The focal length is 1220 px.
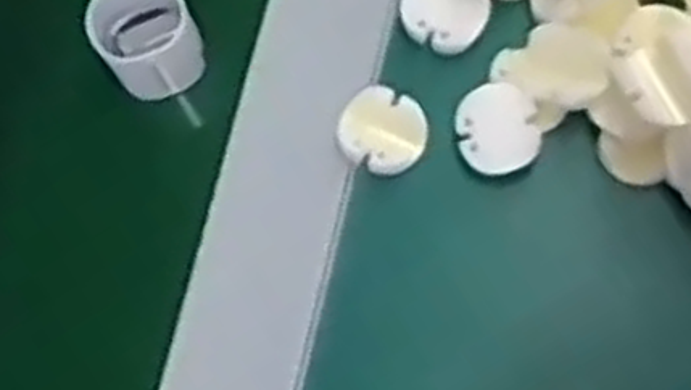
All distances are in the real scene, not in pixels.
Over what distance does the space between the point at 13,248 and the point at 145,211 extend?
48 millimetres

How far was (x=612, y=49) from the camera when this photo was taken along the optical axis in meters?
0.362

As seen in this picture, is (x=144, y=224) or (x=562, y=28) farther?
(x=144, y=224)

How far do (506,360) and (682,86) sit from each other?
10.4cm

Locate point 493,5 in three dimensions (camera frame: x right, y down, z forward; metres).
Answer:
(0.048, -0.061, 0.389)

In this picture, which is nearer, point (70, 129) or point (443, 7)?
point (443, 7)

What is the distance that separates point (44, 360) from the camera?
16.98 inches

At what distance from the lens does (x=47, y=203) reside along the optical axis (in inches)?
17.21

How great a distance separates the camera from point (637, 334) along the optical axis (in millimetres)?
378

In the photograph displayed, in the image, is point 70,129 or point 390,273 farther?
point 70,129

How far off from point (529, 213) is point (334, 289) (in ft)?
0.216

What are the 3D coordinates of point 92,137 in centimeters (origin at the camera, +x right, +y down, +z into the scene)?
(-9.2, -2.1, 44.5)

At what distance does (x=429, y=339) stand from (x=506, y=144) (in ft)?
0.217

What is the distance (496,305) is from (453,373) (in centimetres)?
2.5

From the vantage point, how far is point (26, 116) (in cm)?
43.7

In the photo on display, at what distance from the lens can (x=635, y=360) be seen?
37.8 centimetres

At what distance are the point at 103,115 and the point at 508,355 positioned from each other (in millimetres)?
171

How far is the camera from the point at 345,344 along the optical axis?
381 mm

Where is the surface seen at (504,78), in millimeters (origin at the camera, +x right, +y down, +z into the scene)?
(50, -37, 379)

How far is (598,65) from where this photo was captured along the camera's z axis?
0.364m

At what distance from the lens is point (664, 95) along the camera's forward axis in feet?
1.129
